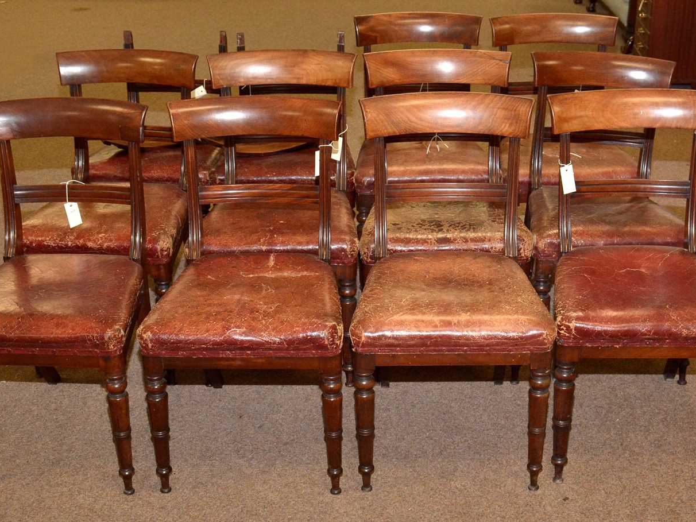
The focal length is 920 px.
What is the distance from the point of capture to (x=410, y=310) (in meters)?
2.19

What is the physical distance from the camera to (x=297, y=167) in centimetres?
310

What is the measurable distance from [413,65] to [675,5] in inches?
120

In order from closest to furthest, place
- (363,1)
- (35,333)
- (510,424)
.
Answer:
(35,333)
(510,424)
(363,1)

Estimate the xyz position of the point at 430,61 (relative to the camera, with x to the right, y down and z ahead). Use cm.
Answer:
(27, -64, 295)

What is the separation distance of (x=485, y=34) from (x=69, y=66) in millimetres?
4647

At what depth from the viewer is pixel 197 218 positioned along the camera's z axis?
254 centimetres

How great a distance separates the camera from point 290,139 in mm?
3273

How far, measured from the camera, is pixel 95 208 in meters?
2.86

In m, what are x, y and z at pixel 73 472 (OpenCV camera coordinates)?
(-0.73, 0.57, 2.45)

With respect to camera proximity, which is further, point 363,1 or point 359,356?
point 363,1

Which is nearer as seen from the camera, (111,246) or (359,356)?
(359,356)

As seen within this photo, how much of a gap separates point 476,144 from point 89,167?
54.0 inches

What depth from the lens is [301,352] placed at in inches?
85.3

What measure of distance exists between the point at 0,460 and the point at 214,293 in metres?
0.80

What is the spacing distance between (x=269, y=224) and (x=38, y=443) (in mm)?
898

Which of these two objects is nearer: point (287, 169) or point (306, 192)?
point (306, 192)

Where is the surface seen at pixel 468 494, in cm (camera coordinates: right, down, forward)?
(31, 59, 234)

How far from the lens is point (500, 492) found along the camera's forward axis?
7.67 feet

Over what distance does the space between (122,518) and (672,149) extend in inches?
137

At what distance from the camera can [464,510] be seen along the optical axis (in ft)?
7.46

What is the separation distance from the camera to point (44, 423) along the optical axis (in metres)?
2.67

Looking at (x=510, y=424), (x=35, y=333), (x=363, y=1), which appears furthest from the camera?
(x=363, y=1)
